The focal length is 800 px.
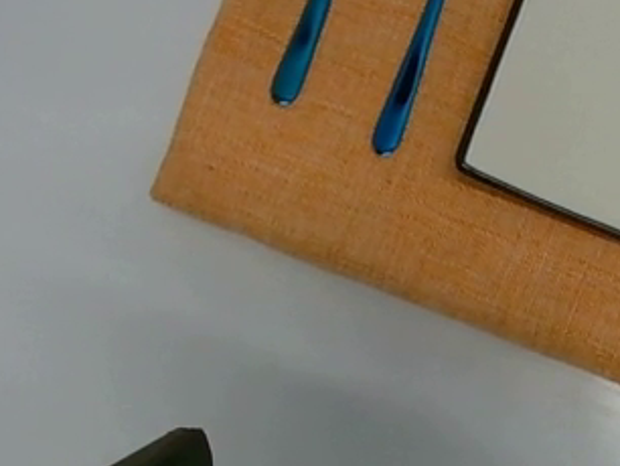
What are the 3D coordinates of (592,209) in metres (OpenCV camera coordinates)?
(0.103, -0.009, 0.284)

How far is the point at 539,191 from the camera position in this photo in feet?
0.943

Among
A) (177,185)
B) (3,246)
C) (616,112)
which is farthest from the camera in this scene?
(3,246)

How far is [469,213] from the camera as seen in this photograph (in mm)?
307

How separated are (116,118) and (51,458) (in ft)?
0.479

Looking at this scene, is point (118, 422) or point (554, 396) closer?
point (554, 396)

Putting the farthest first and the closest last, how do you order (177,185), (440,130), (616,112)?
1. (177,185)
2. (440,130)
3. (616,112)

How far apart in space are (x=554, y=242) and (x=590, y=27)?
0.270ft

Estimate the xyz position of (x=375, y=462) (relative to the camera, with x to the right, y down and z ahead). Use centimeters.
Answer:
(2.6, 9.3, 31.5)

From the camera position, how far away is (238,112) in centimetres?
34.0

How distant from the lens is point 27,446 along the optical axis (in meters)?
0.355

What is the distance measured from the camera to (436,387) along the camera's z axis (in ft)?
1.024

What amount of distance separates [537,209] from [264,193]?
4.27 inches

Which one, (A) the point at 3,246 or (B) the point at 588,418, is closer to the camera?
(B) the point at 588,418

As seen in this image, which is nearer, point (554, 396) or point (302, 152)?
point (554, 396)

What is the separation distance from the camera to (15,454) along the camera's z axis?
1.168ft

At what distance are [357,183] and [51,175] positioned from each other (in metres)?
0.134

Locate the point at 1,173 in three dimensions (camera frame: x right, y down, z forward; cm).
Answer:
(-12.9, -2.4, 37.2)

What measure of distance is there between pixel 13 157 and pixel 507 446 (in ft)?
0.794

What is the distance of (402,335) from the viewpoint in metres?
0.318

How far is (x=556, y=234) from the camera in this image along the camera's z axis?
0.297m

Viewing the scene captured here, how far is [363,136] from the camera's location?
1.075 ft

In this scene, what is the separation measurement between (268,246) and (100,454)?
0.114 meters
